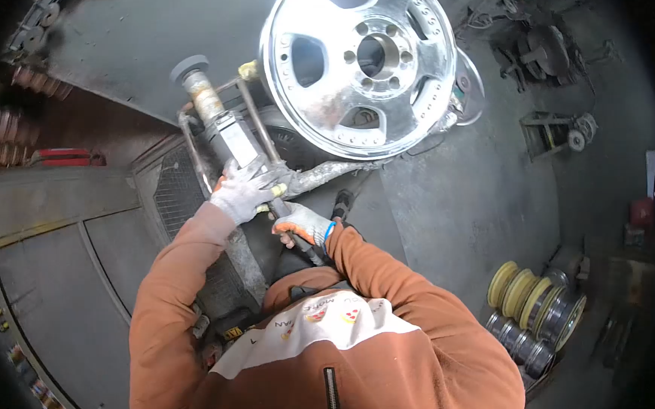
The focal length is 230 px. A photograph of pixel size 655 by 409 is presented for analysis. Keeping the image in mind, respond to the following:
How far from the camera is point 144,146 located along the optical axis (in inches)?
39.89

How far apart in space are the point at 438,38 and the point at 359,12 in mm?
215

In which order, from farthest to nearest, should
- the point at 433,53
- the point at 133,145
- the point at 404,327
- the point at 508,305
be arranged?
the point at 508,305 → the point at 133,145 → the point at 433,53 → the point at 404,327

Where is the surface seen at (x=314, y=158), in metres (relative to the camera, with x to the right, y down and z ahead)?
(-0.052, -0.182, 0.908)

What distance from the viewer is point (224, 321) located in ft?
3.830

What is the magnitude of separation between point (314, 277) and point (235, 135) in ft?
1.150

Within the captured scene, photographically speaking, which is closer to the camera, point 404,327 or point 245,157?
point 404,327

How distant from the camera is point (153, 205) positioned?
3.545ft

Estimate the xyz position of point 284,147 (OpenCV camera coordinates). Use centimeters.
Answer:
(-16.6, -21.9, 85.9)

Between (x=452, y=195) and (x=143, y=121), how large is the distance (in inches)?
77.40

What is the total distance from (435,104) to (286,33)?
378 millimetres

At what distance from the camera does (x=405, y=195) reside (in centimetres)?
126.8

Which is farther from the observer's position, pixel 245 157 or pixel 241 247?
pixel 241 247

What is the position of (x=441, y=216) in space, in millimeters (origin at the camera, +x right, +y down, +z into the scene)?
(713, 73, 1319)

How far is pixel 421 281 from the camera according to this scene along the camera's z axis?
323mm

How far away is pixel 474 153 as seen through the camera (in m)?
1.273

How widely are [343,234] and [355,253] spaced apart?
0.047m

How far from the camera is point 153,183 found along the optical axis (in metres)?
1.071

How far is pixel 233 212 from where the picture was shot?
39.8cm

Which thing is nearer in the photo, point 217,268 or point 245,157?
point 245,157

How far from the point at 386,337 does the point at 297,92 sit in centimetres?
40.9

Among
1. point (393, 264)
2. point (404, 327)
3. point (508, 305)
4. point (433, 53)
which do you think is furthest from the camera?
point (508, 305)

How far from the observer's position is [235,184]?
39.6 centimetres
